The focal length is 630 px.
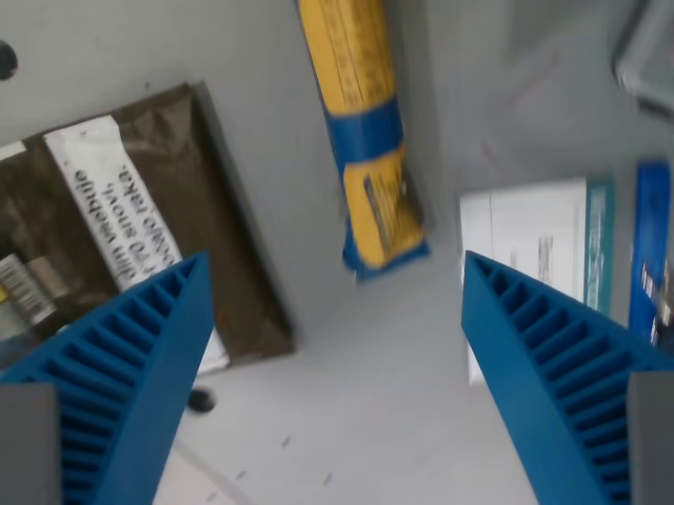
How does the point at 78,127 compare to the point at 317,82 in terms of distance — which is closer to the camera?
the point at 317,82

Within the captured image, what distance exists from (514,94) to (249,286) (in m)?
0.158

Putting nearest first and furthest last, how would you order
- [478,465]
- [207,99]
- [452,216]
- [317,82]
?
[317,82] < [207,99] < [452,216] < [478,465]

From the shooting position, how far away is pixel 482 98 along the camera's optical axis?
0.956 feet

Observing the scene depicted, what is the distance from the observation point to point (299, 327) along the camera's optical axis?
0.340 m

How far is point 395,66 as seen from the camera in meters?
0.287

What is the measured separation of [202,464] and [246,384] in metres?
0.062

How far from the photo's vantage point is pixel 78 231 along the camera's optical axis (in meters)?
0.312

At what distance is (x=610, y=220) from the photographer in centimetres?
31.3

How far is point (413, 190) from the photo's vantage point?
0.309m

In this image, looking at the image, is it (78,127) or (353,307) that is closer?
(78,127)

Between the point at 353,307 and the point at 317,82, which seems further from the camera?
the point at 353,307

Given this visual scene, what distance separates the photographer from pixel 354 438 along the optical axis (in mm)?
367

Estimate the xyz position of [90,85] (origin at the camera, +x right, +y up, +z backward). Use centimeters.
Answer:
(-11.4, 7.9, -29.3)

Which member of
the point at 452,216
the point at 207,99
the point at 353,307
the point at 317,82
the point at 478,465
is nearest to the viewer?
the point at 317,82

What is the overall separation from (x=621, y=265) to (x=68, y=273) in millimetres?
274

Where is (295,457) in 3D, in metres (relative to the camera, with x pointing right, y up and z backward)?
(-0.026, -0.116, -0.373)

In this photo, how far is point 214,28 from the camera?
282 mm

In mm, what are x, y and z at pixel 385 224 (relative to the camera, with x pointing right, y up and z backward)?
(20, 15, -283)

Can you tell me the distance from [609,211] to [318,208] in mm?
141

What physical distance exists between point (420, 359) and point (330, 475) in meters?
0.094

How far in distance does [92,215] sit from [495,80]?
0.200m

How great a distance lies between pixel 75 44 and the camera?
286 millimetres
